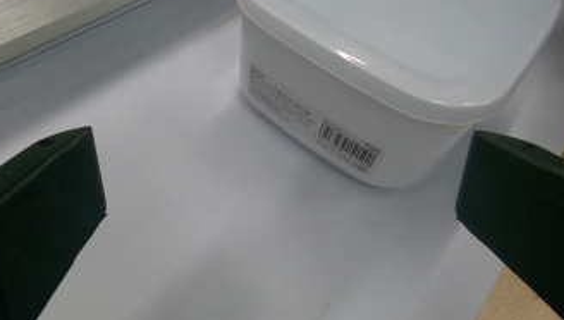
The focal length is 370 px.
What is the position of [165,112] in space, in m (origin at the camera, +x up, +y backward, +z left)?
(0.024, -0.184, 0.059)

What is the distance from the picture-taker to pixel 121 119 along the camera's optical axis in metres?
0.177

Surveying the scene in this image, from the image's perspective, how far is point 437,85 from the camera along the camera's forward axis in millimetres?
127

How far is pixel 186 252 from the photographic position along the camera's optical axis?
0.146 metres

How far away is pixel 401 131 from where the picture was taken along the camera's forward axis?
0.141 m

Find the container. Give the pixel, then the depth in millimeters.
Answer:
(396, 57), 134 millimeters

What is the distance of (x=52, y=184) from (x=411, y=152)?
0.400ft

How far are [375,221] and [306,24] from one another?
0.088 metres

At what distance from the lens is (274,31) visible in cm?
14.0

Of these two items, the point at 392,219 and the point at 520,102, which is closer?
the point at 392,219

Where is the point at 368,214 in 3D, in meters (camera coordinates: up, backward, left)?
(-0.024, -0.169, -0.038)

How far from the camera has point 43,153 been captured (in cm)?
7.5

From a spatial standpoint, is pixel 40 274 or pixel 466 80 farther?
pixel 466 80

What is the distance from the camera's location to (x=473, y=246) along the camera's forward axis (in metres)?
0.168

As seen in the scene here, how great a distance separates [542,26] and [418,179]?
78 mm

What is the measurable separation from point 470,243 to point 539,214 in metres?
0.107

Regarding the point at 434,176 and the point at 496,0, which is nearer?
the point at 496,0

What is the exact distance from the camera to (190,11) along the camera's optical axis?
233mm
